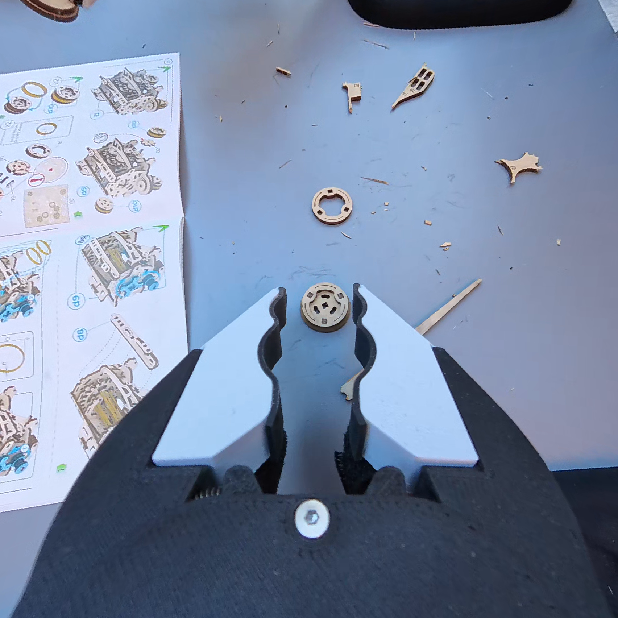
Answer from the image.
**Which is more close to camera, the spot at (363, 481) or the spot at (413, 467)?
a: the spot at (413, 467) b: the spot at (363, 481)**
a

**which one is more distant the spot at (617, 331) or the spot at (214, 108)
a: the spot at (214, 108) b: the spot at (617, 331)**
a

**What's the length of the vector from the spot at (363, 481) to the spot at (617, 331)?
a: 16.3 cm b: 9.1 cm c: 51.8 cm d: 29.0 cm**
a

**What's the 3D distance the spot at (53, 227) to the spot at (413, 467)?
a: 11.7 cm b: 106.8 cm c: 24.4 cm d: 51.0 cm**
c

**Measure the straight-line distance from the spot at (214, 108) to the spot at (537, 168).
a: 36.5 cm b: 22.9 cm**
b

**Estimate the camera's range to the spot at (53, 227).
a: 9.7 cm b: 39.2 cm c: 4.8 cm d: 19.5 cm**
d

